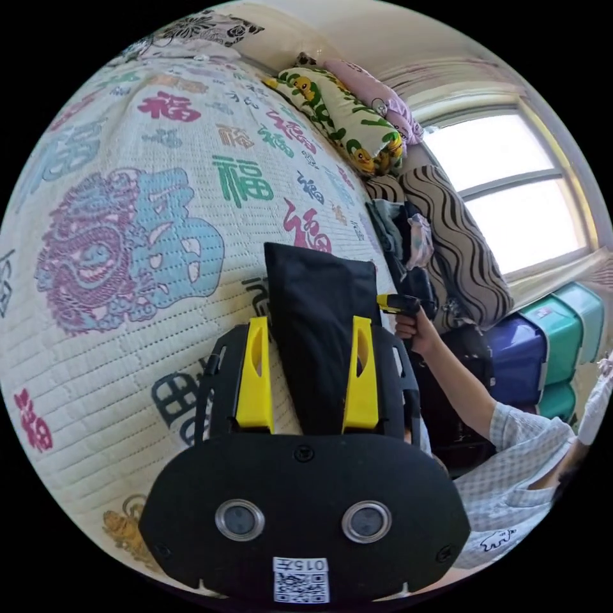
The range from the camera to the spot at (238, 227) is 19 cm.
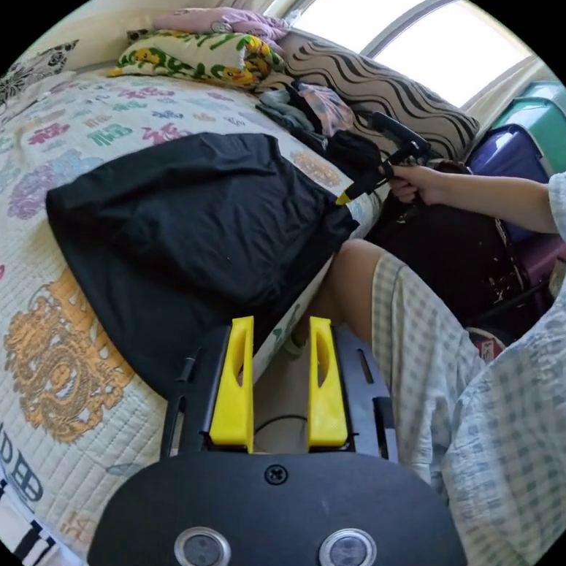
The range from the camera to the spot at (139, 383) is 15 cm.
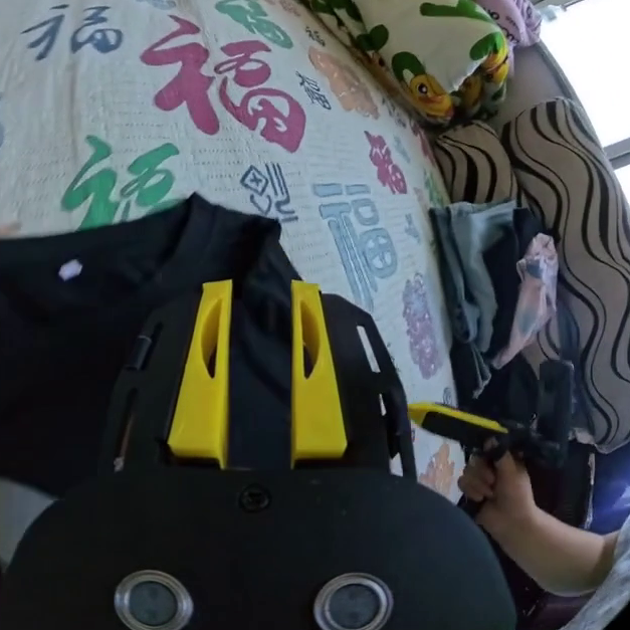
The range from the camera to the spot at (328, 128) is 35 cm.
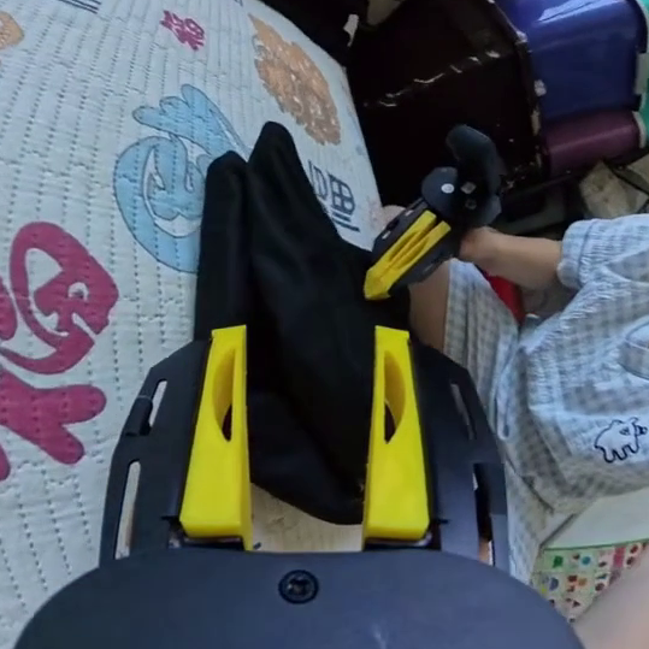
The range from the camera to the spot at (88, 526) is 12 cm.
